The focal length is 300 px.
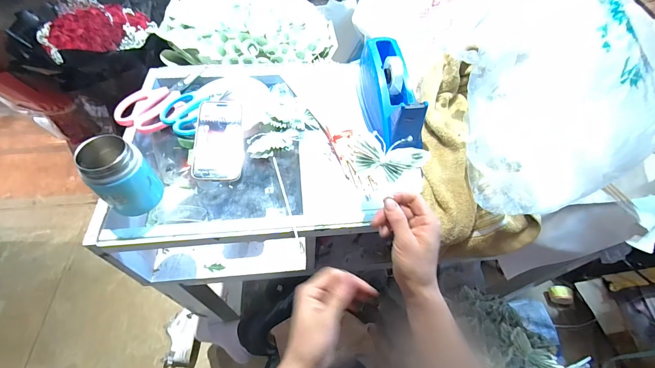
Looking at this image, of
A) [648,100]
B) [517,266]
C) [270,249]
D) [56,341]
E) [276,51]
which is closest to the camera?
[648,100]

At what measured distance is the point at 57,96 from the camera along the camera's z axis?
122.0 cm

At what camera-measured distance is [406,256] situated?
1.122 ft

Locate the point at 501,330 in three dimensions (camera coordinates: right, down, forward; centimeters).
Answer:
(38.2, 32.2, 66.4)

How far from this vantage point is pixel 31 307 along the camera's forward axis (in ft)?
3.459

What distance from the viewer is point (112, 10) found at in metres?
1.025

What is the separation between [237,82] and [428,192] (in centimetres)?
41.3

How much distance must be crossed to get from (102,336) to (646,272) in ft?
5.860

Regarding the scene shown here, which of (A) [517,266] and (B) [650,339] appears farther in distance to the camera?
(B) [650,339]

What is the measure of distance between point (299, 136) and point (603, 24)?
42.7 cm

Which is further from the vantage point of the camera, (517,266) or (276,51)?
(276,51)

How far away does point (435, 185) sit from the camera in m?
0.456

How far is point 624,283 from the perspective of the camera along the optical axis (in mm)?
921

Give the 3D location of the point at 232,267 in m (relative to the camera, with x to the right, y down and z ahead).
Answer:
(-0.180, 0.158, 0.572)

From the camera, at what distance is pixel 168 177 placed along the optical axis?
2.025 feet

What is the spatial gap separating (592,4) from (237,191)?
52.5cm

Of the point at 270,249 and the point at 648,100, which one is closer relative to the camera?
the point at 648,100

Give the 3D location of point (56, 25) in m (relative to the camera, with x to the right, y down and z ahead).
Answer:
(-0.834, -0.487, 0.930)

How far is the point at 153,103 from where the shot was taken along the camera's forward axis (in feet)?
1.812

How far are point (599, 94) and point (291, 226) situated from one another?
43.0 cm

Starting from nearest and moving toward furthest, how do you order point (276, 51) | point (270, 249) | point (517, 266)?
point (517, 266) → point (270, 249) → point (276, 51)

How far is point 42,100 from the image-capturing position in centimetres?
121.2

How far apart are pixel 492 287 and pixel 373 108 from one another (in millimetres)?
885
